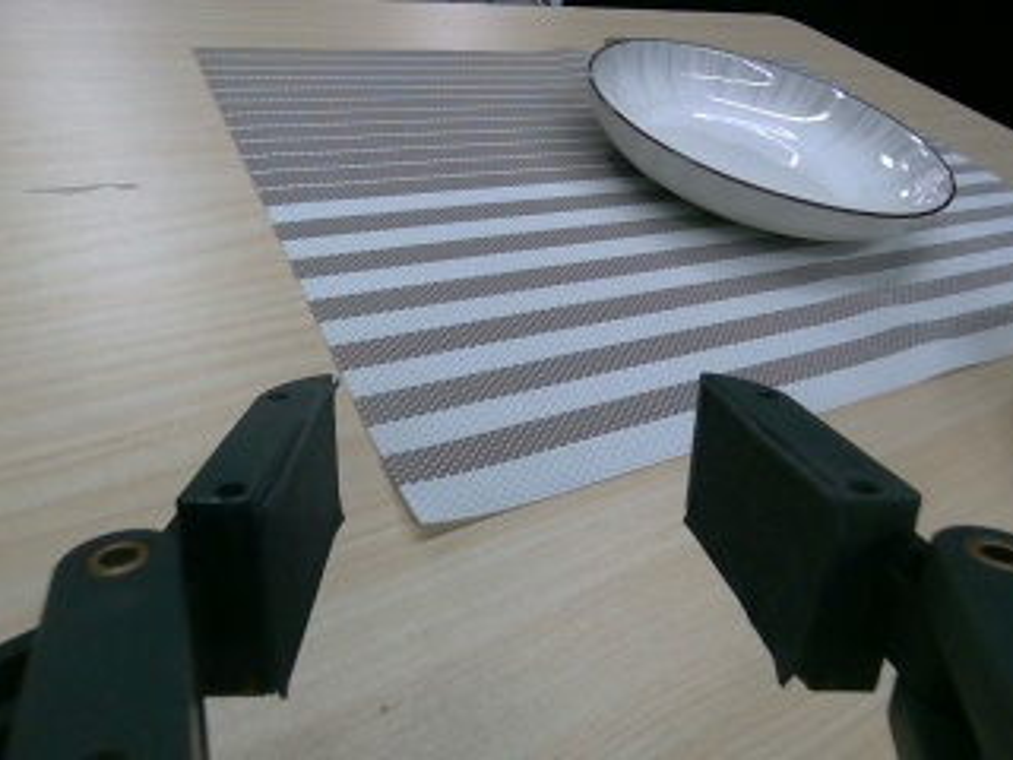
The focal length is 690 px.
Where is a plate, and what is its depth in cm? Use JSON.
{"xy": [758, 137], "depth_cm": 38.4}
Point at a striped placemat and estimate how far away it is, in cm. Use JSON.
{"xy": [533, 292], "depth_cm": 25.0}
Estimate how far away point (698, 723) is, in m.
0.150
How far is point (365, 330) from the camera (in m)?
0.219
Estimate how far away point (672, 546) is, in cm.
18.2
